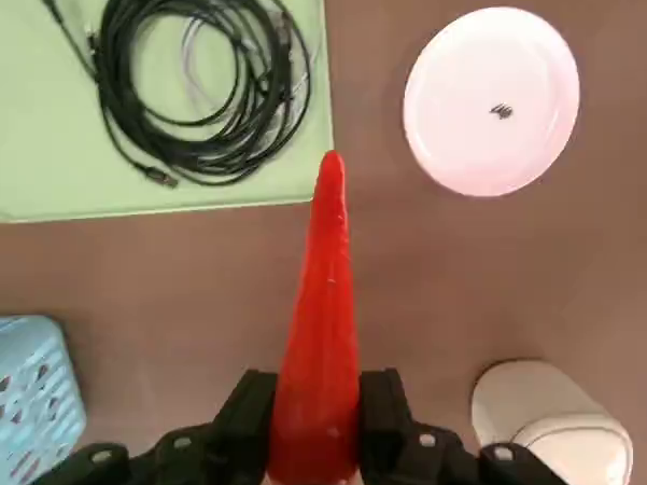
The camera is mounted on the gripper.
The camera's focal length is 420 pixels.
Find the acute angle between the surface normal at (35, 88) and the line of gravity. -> 1 degree
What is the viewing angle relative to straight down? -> 15 degrees
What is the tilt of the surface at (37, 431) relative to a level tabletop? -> 83 degrees
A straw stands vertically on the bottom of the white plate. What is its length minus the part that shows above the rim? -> 1.2 centimetres
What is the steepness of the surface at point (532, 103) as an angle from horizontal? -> 2 degrees
